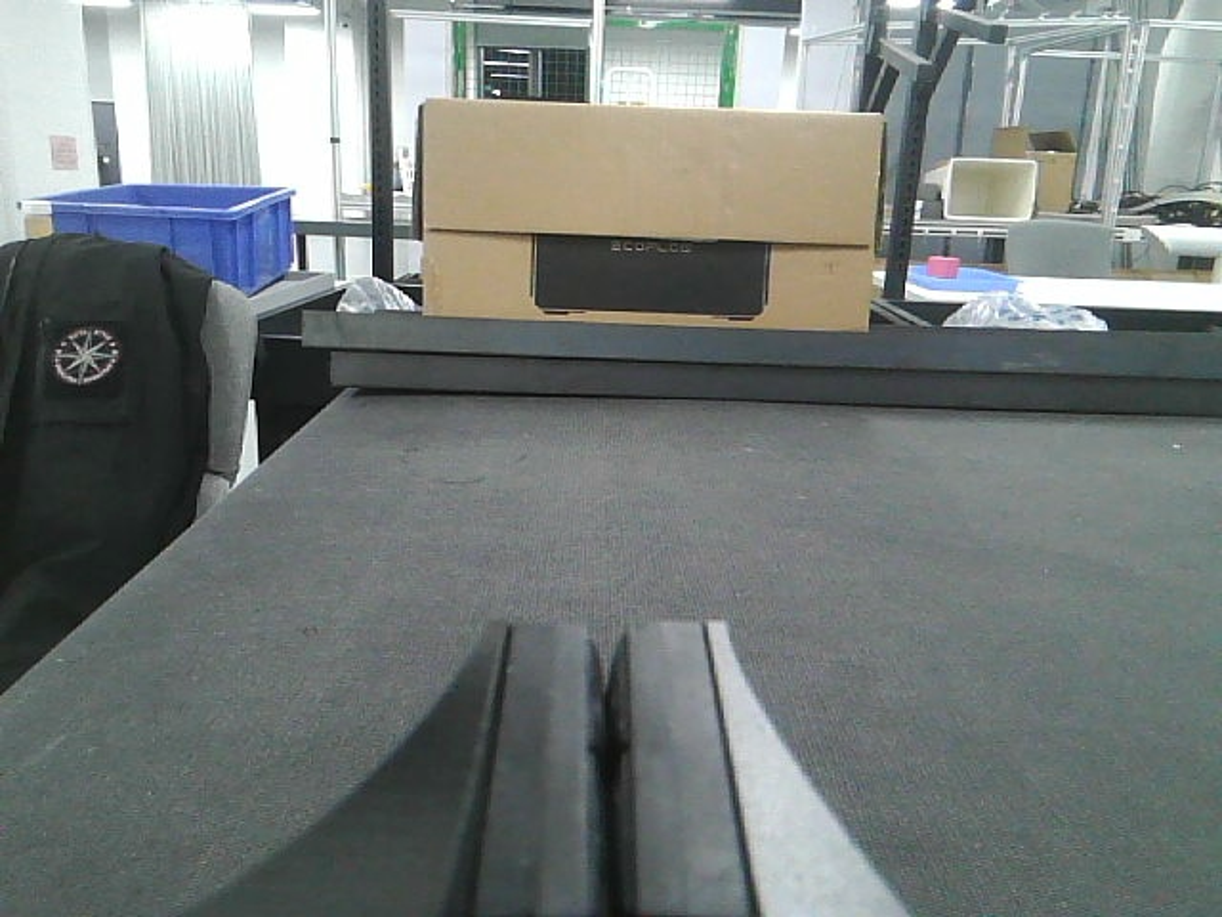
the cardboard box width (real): 207mm
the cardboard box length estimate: 451mm
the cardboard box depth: 923mm
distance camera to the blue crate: 1391mm
